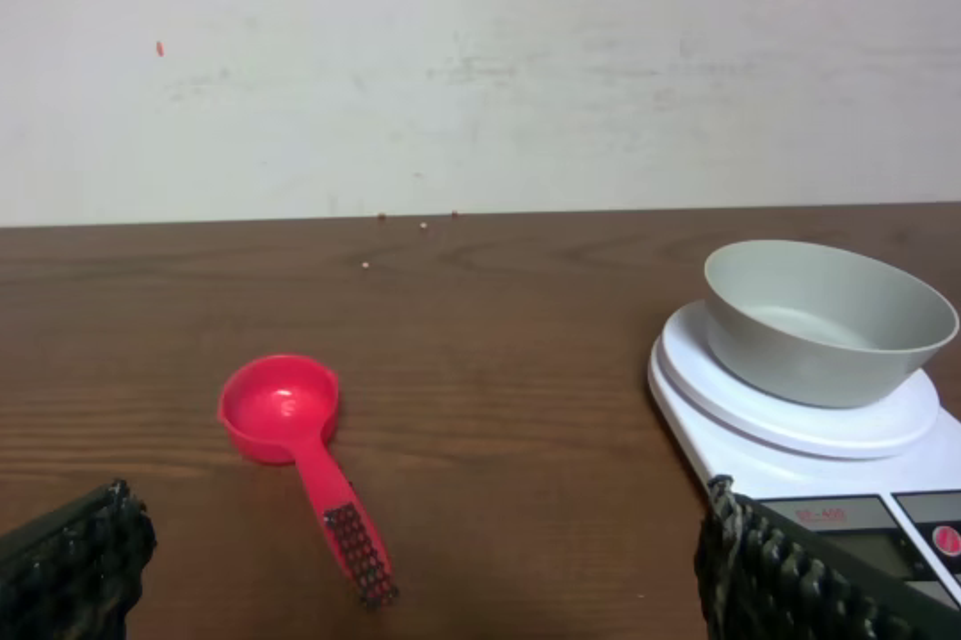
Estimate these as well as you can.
Relative to my fingertips, how far to the side is the scoop at (278, 400)? No need to be exact.
Answer:
Left by 0.09m.
Please say whether the scale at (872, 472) lies to the right of the robot's hand. Yes or no?
Answer:
Yes.
Moving forward 0.06m along where it's aimed, does the hand stay short of the scale? Yes or no?
Answer:
Yes.
